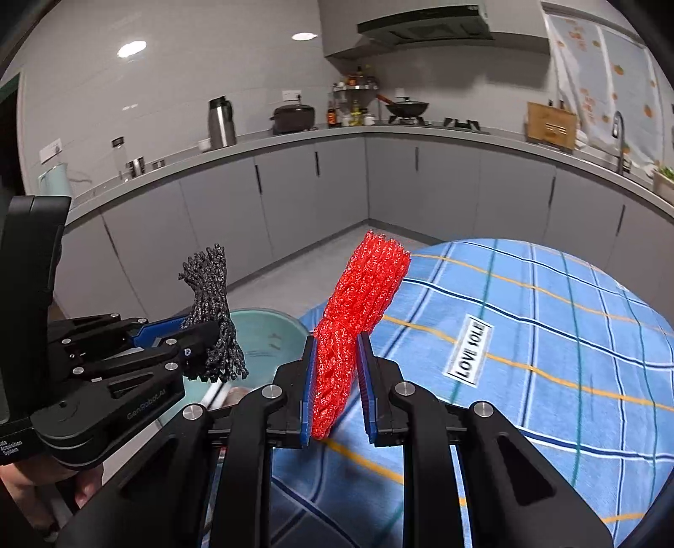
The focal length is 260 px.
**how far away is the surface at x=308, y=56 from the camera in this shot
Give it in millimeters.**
Roughly 1567 mm.

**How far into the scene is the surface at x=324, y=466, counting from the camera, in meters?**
0.161 m from the camera.

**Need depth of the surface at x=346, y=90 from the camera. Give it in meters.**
The surface at x=346, y=90 sits about 1.846 m away.

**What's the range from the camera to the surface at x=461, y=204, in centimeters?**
It's about 134.9 cm away.

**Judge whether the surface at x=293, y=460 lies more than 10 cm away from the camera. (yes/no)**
yes

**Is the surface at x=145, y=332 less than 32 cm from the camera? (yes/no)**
yes

